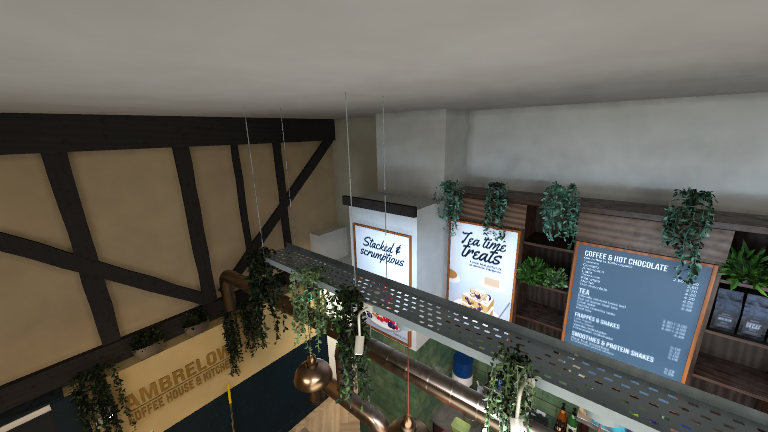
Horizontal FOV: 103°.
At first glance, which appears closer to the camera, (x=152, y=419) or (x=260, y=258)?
(x=260, y=258)

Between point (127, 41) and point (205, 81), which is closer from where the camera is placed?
point (127, 41)

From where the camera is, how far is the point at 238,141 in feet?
10.537

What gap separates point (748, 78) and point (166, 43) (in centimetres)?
201.0

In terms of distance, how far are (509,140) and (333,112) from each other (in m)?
1.610

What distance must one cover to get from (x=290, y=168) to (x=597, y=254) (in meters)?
3.274

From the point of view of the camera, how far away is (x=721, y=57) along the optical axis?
0.834 metres

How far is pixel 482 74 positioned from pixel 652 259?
193.3 cm

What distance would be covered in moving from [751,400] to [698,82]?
2.332m

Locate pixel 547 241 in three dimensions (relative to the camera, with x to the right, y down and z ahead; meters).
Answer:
(1.351, 0.211, 2.536)

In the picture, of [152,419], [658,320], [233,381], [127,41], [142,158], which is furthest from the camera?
[233,381]

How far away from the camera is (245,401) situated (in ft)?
11.845

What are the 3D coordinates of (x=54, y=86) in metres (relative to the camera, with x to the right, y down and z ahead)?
(-1.132, -0.445, 1.055)

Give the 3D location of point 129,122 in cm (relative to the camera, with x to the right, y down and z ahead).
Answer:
(-208.4, -76.6, 251.3)

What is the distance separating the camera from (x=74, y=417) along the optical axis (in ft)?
7.964

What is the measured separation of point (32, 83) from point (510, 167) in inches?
115.81

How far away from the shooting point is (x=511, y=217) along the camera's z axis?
256.0 centimetres

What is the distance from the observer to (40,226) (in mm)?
2274

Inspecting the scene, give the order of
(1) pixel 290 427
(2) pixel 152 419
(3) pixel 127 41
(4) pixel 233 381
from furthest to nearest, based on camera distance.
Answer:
1. (1) pixel 290 427
2. (4) pixel 233 381
3. (2) pixel 152 419
4. (3) pixel 127 41

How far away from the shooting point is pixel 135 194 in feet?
8.789

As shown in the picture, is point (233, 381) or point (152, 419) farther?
point (233, 381)

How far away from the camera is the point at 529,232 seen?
266.0 cm

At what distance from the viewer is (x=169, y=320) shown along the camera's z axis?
2984mm
